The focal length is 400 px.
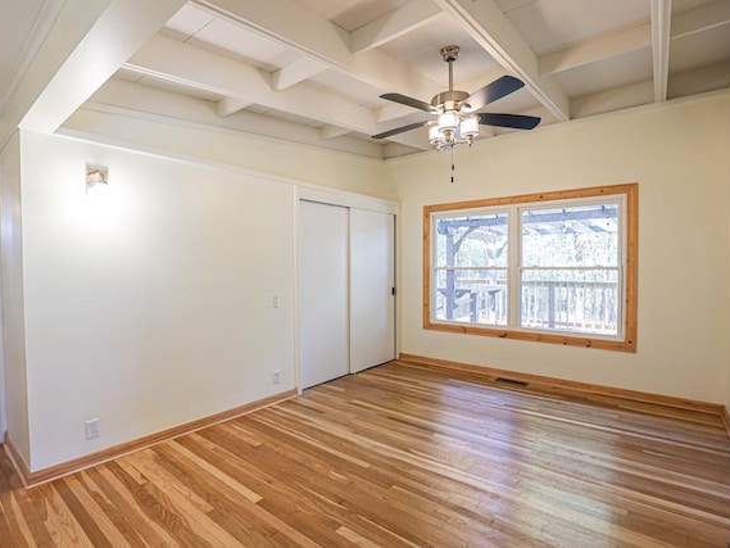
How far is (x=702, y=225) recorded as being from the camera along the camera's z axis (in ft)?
11.9

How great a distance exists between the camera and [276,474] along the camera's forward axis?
265 cm

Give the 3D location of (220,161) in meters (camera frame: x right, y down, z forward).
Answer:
(-1.33, -1.03, 3.62)

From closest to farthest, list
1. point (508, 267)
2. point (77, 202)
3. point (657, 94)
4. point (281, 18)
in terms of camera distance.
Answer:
point (281, 18), point (77, 202), point (657, 94), point (508, 267)

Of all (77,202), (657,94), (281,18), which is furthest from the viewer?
(657,94)

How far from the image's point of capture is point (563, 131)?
427 cm

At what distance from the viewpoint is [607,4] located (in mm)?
2556

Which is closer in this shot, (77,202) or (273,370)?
(77,202)

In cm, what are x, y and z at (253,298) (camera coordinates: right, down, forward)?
(-107, 23, 379)

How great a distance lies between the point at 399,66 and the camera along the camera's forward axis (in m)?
3.18

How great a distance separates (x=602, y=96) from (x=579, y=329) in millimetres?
2368

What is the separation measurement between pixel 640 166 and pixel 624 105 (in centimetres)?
61

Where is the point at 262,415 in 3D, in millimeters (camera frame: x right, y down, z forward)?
(-955, 1310, 3677)

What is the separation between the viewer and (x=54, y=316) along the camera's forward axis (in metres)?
2.61

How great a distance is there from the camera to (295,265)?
4184 mm

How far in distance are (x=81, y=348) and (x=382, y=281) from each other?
3.51m

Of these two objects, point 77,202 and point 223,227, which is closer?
point 77,202

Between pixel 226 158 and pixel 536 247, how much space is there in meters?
3.43

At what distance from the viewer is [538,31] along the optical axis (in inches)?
111

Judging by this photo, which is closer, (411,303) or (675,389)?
(675,389)

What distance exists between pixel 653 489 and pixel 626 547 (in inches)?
26.7

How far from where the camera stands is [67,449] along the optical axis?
2.67 meters

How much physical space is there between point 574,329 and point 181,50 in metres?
4.41
